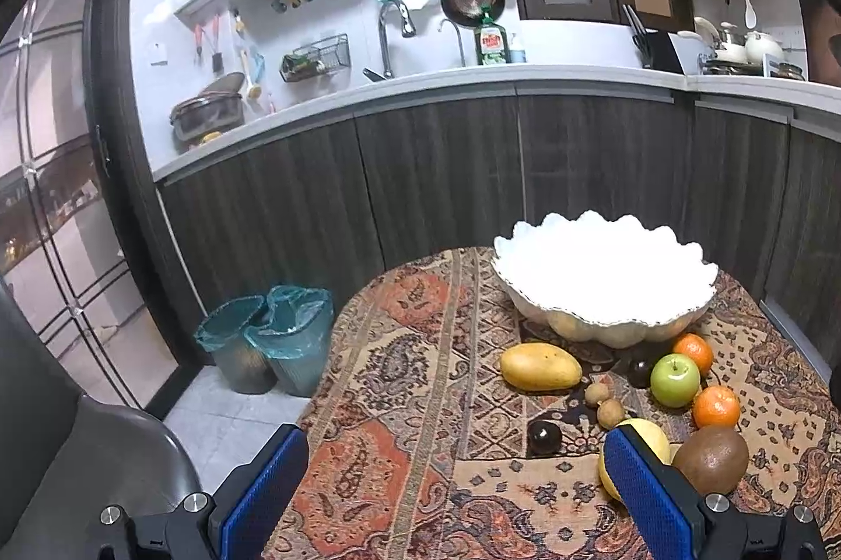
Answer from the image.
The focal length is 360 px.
> After the kiwi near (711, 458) and the mango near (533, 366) trade places, the kiwi ends up on which side of where it started in the image, right or left?
Left
> Explaining to a person looking back at the camera: is the kiwi on their left or right relative to the mango?
Left
> If the camera had to face away from the teal bin near (293, 340), which way would it rotate, right or left?
Right
> Pulling the white scalloped bowl near (620, 282) to centre it in the picture: is the trailing edge its left or right side?
Right
> Pulled directly away from the camera, would the kiwi lead the way ahead of the mango?
No
> Moving at the same steady speed straight from the camera, which could the gripper reach first, the kiwi or the mango?
The kiwi
